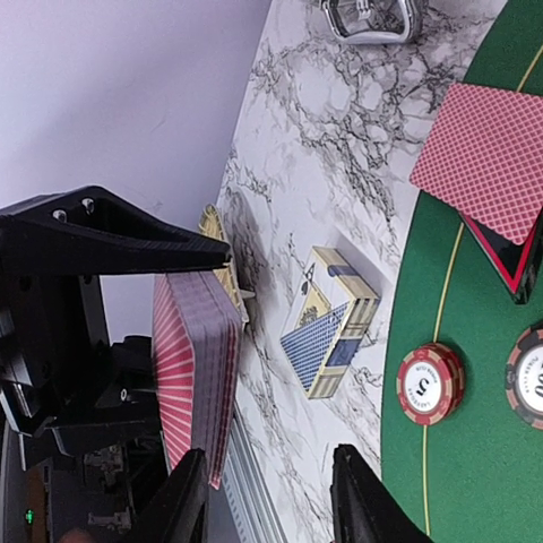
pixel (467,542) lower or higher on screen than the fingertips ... lower
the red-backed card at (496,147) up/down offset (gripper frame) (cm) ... 7.1 up
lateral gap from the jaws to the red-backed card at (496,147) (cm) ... 10.2 right
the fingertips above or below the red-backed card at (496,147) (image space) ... below
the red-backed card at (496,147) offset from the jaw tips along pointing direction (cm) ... 9.5
